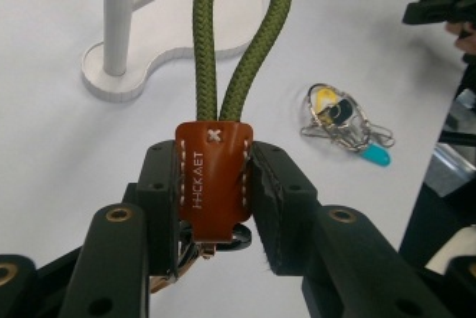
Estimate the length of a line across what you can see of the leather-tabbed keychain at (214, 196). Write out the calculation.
Real span ≈ 3.6 cm
Opposite edges: (214, 121), (214, 242)
Span in the image = 242 − 121 = 121 px
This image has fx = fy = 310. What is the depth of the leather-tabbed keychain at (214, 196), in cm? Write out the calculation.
Distance from the camera = focal length × real span ÷ span in the image = 310 × 3.6 ÷ 121 = 9.2 cm
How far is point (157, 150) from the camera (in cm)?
9.7
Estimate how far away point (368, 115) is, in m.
0.37
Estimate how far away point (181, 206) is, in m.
0.10
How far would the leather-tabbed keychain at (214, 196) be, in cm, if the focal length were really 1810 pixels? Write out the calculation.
Distance from the camera = focal length × real span ÷ span in the image = 1810 × 3.6 ÷ 121 = 53.9 cm
